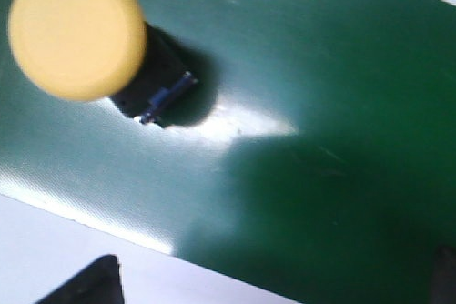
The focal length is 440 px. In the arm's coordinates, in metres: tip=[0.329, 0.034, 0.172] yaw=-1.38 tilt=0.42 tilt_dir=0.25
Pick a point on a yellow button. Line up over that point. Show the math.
Yellow button: at (76, 21)
Going straight down, the gripper lands at: (286, 243)
Error right in the picture ≈ -0.061 m
Error up in the picture ≈ 0.078 m
Picture right, in the arm's axes = (cos(yaw), sin(yaw)) = (cos(-1.38), sin(-1.38)) = (0.190, -0.982)
Picture up, in the arm's axes = (-sin(yaw), cos(yaw)) = (0.982, 0.190)
Move = error right · picture right + error up · picture up = -0.061 · (0.190, -0.982) + 0.078 · (0.982, 0.190) = (0.065, 0.075) m
Target = tip + move = (0.329, 0.034) + (0.065, 0.075) = (0.394, 0.109) m
Distance to move = √(0.065² + 0.075²) = 0.099 m
Lined up before moving (within 0.02 m)? 0.099 ≥ 0.02, so no
